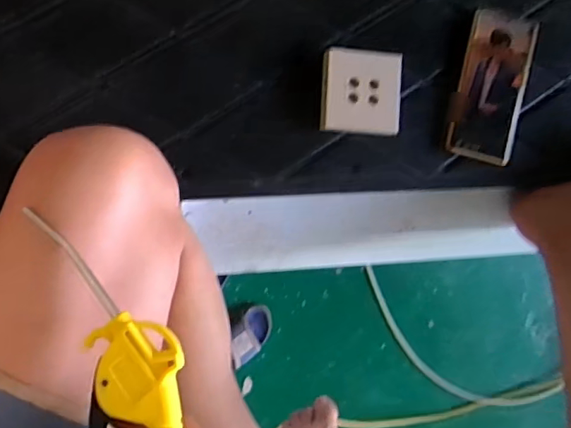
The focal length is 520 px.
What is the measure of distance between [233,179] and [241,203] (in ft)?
0.10

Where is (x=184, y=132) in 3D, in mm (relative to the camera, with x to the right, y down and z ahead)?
(-101, -82, 509)

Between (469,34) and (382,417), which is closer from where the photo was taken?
(469,34)

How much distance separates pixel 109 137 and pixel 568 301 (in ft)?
1.52

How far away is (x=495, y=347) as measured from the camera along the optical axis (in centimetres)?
150.6

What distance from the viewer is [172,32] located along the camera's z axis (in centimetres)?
51.1

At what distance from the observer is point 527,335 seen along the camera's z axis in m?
1.44

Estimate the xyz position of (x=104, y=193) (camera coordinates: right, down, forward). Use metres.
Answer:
(-0.126, -0.014, 0.351)

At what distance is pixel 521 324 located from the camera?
56.76 inches

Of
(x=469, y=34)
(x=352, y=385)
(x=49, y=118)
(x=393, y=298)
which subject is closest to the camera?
(x=49, y=118)

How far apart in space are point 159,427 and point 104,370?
4.7cm

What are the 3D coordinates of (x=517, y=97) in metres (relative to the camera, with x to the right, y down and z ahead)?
(0.255, -0.129, 0.584)

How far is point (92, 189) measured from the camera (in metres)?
0.35

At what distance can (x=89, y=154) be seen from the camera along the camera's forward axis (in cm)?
35.1

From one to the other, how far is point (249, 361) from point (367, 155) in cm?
94.3

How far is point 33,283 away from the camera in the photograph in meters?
0.34

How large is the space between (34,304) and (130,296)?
62 mm

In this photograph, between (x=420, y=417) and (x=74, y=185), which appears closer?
(x=74, y=185)

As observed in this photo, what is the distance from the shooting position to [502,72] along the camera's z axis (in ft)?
1.90

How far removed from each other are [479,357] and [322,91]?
1225mm

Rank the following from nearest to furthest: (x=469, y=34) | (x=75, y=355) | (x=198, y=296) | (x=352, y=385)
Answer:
(x=75, y=355)
(x=198, y=296)
(x=469, y=34)
(x=352, y=385)

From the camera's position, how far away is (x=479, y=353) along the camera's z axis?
152.2 centimetres

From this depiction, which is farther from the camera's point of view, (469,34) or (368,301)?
(368,301)
